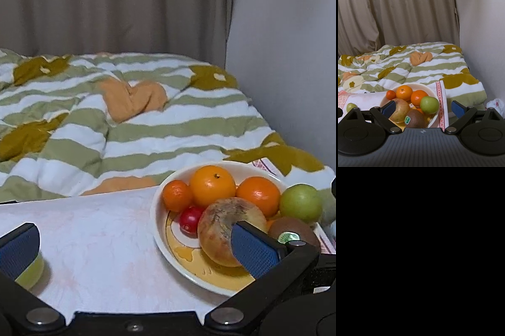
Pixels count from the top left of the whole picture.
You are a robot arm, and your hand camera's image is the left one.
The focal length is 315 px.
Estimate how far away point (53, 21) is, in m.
1.28
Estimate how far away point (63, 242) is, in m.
0.34
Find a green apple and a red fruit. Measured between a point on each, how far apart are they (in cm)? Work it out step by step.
Green apple: at (299, 202), depth ≈ 30.7 cm
Red fruit: at (191, 219), depth ≈ 33.8 cm
Offset across the image ≈ 12.0 cm
Depth offset = 33.8 - 30.7 = 3.1 cm
Distance = sqrt(offset across the image^2 + depth offset^2) = sqrt(12.0^2 + 3.1^2) = 12.4 cm
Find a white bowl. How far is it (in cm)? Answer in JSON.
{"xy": [161, 231], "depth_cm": 32.2}
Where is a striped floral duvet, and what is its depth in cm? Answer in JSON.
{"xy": [51, 131], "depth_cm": 78.5}
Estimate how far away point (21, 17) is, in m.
1.23
